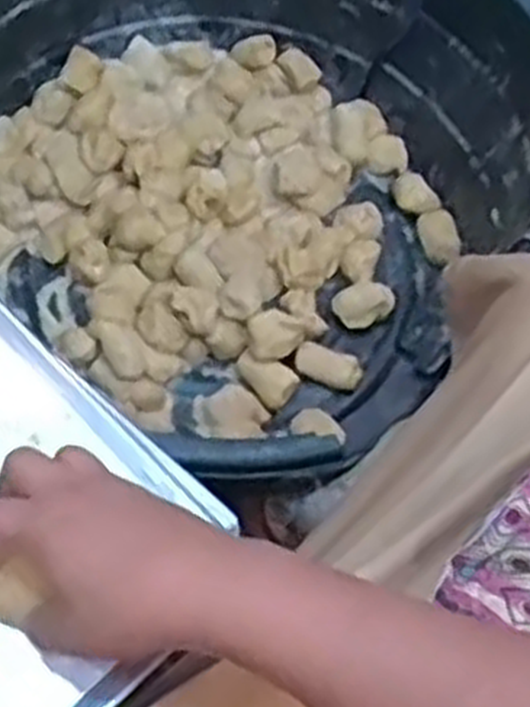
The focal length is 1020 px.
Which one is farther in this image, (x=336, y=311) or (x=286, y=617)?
(x=336, y=311)

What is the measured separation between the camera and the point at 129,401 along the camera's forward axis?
36.87 inches

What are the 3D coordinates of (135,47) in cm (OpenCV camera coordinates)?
(-14.0, -33.2, 110.0)

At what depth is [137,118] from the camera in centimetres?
108.9

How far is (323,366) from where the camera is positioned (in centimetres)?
97.4

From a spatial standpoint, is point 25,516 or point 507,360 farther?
point 507,360

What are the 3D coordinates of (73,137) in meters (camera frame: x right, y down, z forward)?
(-0.197, -0.223, 1.038)

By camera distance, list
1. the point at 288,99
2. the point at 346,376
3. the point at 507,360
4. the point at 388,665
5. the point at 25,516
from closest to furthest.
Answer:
the point at 388,665, the point at 25,516, the point at 507,360, the point at 346,376, the point at 288,99

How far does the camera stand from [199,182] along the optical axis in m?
1.049

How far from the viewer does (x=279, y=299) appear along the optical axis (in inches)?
39.42

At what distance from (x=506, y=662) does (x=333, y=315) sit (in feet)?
2.105

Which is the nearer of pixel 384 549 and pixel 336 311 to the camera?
pixel 384 549

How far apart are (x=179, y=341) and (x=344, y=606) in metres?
0.579

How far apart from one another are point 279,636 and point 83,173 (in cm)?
72.4

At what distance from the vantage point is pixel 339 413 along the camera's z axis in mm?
965

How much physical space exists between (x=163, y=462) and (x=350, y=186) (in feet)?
2.029

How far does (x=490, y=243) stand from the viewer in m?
0.997

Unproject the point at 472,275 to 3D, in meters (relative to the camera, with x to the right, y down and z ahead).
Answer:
(0.115, -0.043, 0.577)

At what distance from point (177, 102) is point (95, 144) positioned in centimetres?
11.7

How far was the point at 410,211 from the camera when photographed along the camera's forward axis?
1105 millimetres

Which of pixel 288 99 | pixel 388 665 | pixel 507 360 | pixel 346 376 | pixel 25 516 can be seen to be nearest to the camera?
pixel 388 665

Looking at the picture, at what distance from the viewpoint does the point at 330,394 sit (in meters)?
0.975

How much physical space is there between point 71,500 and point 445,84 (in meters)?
0.772
